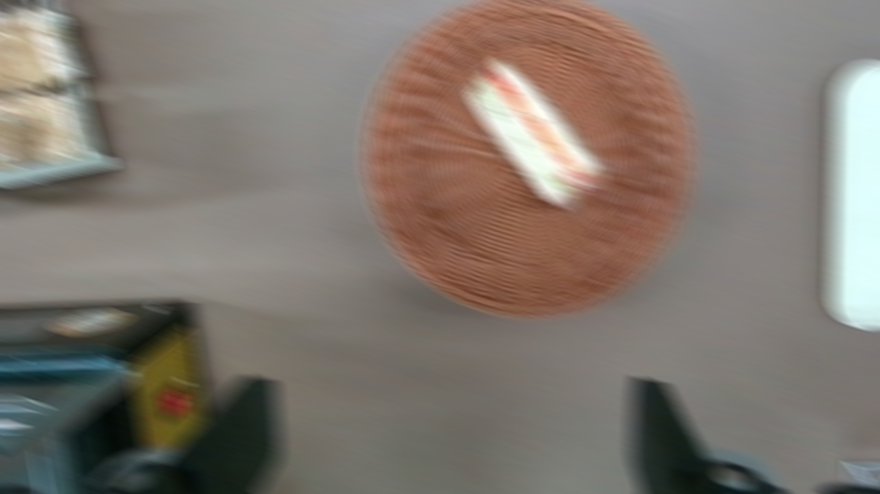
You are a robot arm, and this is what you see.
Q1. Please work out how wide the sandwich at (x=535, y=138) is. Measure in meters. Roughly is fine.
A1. 0.05 m

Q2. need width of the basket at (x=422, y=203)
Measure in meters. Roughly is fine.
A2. 0.29 m

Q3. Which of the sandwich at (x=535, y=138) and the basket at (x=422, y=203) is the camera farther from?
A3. the basket

